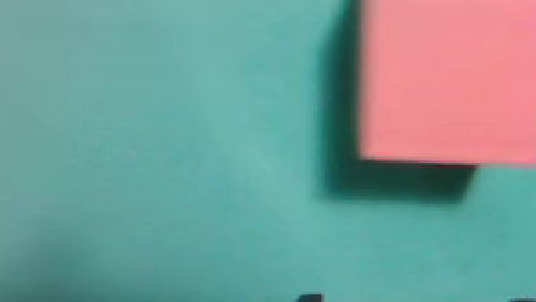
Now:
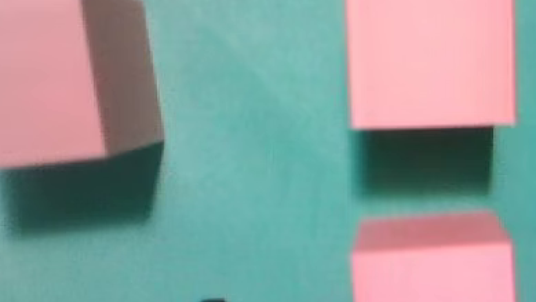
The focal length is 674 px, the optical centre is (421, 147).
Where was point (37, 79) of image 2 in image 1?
[487, 76]
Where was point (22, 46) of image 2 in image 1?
[480, 40]
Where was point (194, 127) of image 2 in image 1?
hidden
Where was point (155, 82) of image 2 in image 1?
hidden
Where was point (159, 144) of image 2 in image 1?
hidden
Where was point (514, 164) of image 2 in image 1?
out of view
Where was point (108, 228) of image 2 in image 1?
[421, 203]
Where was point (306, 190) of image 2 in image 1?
out of view
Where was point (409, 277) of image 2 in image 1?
out of view
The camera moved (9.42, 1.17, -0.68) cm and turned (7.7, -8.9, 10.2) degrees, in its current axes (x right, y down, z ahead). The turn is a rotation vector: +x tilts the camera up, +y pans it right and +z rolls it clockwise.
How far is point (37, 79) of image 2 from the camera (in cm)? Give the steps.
Match in image 1: (487, 76)
Lens distortion: small
With the camera's turn undone = (487, 76) rotated by (-7.7, 8.9, -10.2) degrees = (588, 146)
Shift in x = 588 - 37 = 551 px
Pixels from centre = 588 - 421 = 167 px
Depth = (focal length * move right - pixels from centre * move ahead) / shift = (674 * 9.42 - 167 * (-0.68)) / 551 = (6349.08 - (-113.56)) / 551 = 6462.64 / 551 = 11.7 cm
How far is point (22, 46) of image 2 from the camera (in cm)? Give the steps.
Match in image 1: (480, 40)
Lens distortion: small
With the camera's turn undone = (480, 40) rotated by (-7.7, 8.9, -10.2) degrees = (574, 112)
Shift in x = 574 - 22 = 552 px
Pixels from centre = 574 - 421 = 153 px
Depth = (focal length * move right - pixels from centre * move ahead) / shift = (674 * 9.42 - 153 * (-0.68)) / 552 = (6349.08 - (-104.04)) / 552 = 6453.12 / 552 = 11.7 cm
